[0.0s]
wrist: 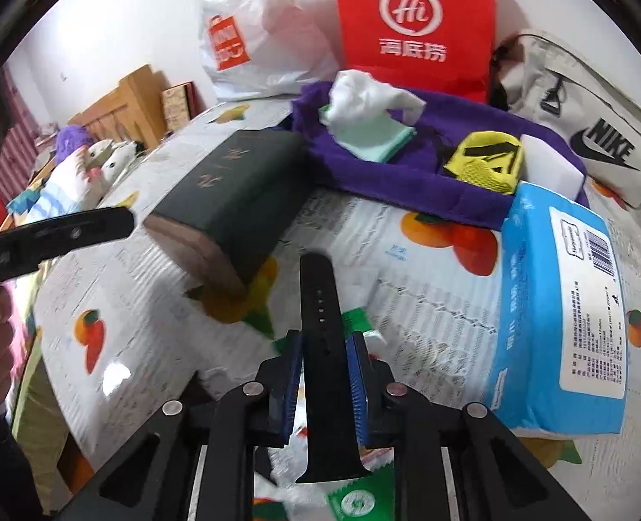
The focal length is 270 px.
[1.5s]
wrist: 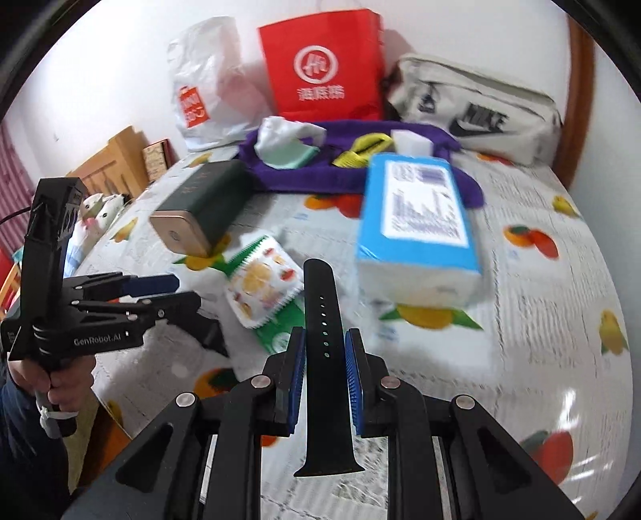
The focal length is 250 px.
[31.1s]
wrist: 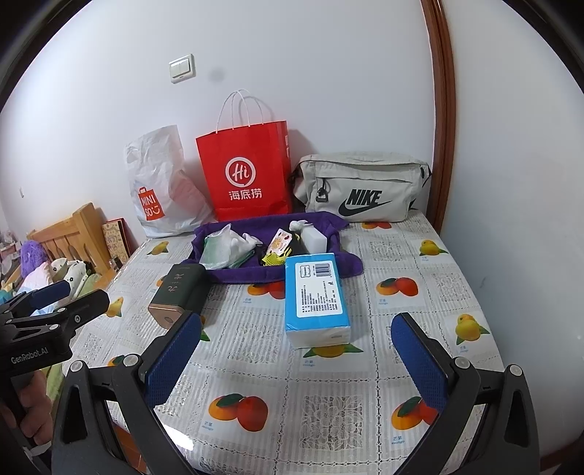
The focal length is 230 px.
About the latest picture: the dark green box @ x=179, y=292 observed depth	346 mm
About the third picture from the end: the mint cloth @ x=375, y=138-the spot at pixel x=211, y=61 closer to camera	The mint cloth @ x=375, y=138
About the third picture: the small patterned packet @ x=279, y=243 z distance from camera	473 mm
